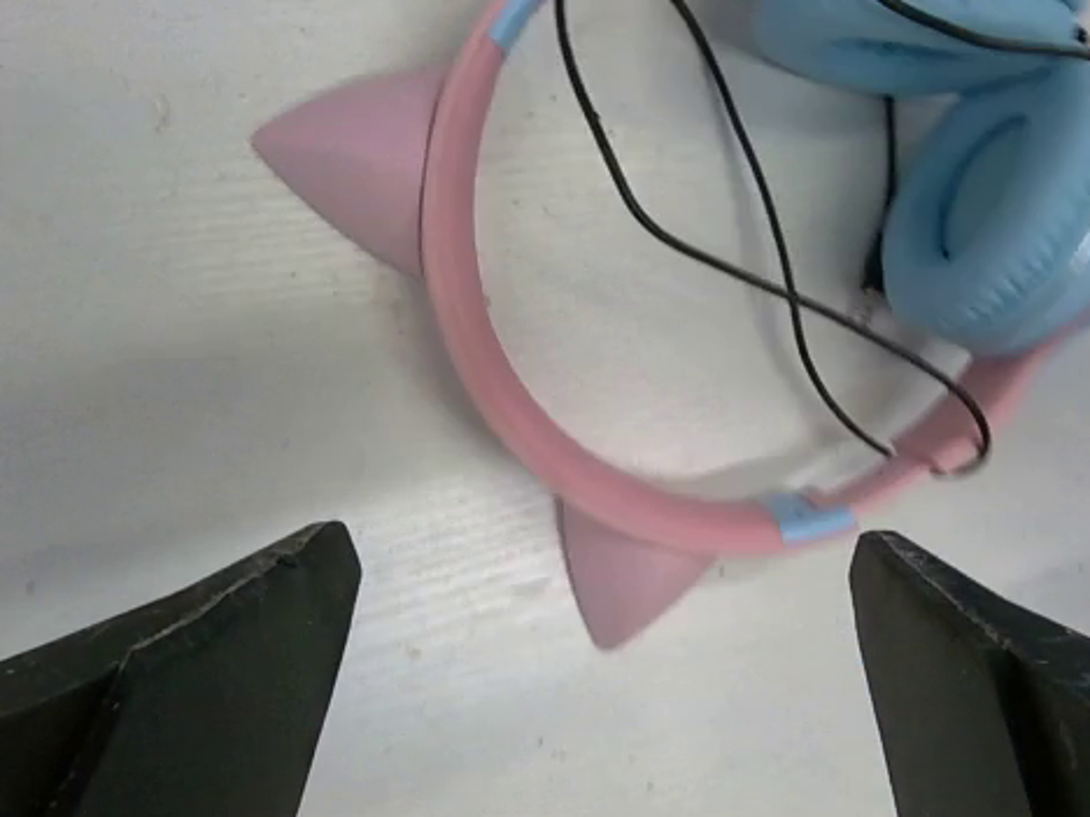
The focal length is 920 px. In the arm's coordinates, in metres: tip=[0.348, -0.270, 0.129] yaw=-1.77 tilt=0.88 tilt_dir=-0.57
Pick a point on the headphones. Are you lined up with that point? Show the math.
Headphones: at (1035, 210)
Going straight down, the gripper lands at: (453, 474)
Offset right in the image ~ 0.133 m
Offset up in the image ~ 0.070 m
Image right, in the arm's axes = (cos(yaw), sin(yaw)) = (cos(-1.77), sin(-1.77)) = (-0.198, -0.980)
Image up, in the arm's axes = (-sin(yaw), cos(yaw)) = (0.980, -0.198)
Move = offset right * image right + offset up * image up = 0.133 * (-0.198, -0.980) + 0.070 * (0.980, -0.198) = (0.042, -0.144) m
New position = tip + move = (0.348, -0.270) + (0.042, -0.144) = (0.390, -0.414) m
Distance to move = sqrt(0.042**2 + (-0.144)**2) = 0.150 m
Lined up (within 0.02 m)? 0.150 >= 0.02, so no
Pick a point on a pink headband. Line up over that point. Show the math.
Pink headband: at (378, 140)
Going straight down, the gripper lands at: (453, 474)
Offset right in the image ~ -0.019 m
Offset up in the image ~ 0.087 m
Image right, in the arm's axes = (cos(yaw), sin(yaw)) = (cos(-1.77), sin(-1.77)) = (-0.198, -0.980)
Image up, in the arm's axes = (-sin(yaw), cos(yaw)) = (0.980, -0.198)
Move = offset right * image right + offset up * image up = -0.019 * (-0.198, -0.980) + 0.087 * (0.980, -0.198) = (0.089, 0.001) m
New position = tip + move = (0.348, -0.270) + (0.089, 0.001) = (0.437, -0.269) m
Distance to move = sqrt(0.089**2 + 0.001**2) = 0.089 m
Lined up to begin with (within 0.02 m)? 0.089 >= 0.02, so no
